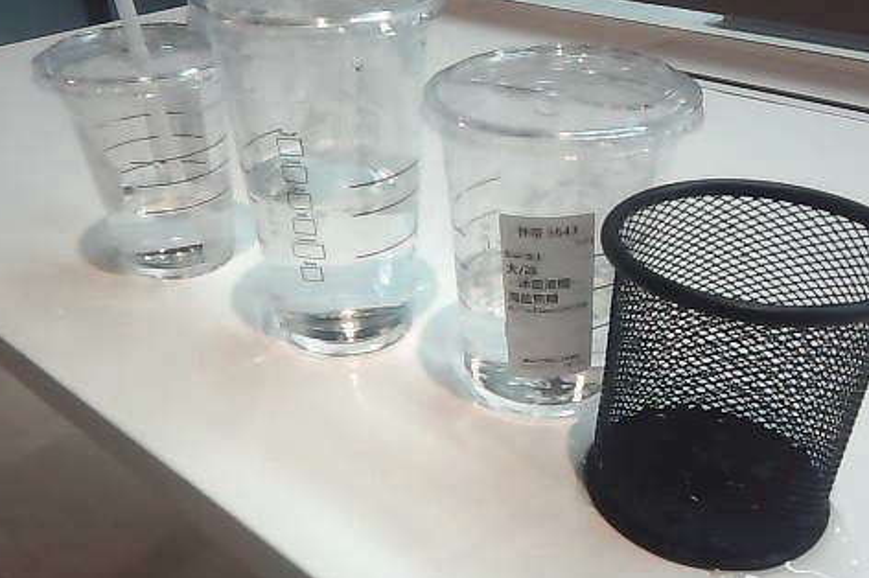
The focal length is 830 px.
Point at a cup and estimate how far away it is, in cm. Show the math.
Position in the image: (148, 127)
Edges: (111, 26), (194, 276)
Apparent span = sqrt((194 - 111)^2 + (276 - 26)^2) = 263 px
Physical span: about 12.9 cm
Depth = focal length * physical span / apparent span = 830 * 12.9 / 263 = 40.7 cm
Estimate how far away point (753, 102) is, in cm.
64.6
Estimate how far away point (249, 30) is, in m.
0.293
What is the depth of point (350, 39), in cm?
28.9
